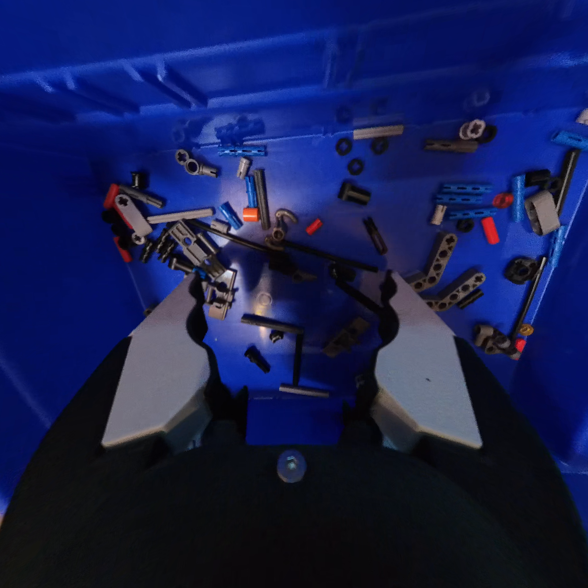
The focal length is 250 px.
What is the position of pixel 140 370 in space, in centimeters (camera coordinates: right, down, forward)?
(-4.6, 2.3, 7.3)

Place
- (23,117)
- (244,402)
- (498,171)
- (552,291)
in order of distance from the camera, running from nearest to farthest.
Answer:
(23,117) → (498,171) → (552,291) → (244,402)

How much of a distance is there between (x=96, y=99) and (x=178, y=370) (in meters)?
0.080

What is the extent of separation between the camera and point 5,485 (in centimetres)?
10.0

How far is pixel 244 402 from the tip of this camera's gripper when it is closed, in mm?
117

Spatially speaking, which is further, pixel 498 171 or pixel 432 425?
pixel 498 171

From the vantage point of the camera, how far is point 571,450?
145 mm

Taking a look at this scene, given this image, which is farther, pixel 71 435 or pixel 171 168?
pixel 171 168

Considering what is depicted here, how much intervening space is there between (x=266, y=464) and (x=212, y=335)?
14.3cm

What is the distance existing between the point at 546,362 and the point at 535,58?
16.6 centimetres

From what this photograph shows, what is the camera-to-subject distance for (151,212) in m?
0.146

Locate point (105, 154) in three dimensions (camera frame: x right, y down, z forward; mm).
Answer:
(-98, -73, 129)

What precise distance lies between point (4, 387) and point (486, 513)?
0.536 ft

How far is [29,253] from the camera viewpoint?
0.110 meters

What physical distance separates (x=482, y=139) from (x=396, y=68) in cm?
8.1

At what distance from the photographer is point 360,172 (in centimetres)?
12.8

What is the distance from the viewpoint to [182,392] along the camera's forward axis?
0.220 feet

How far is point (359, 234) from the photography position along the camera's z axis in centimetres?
14.4

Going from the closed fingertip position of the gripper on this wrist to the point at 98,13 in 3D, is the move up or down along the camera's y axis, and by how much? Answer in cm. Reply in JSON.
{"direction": "up", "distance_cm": 3.4}

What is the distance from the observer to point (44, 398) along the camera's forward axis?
11.4 cm

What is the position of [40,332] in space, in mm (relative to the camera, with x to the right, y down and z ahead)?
(-116, 18, 113)

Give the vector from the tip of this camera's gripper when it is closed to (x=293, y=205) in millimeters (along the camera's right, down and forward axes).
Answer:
(0, -35, -12)

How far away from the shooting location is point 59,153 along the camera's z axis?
0.385 feet

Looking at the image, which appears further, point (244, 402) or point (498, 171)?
point (244, 402)

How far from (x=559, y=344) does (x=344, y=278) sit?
0.433ft

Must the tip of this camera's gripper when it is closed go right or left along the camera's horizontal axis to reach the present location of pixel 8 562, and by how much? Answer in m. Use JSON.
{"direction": "left", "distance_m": 0.047}

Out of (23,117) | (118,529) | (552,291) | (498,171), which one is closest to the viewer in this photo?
(118,529)
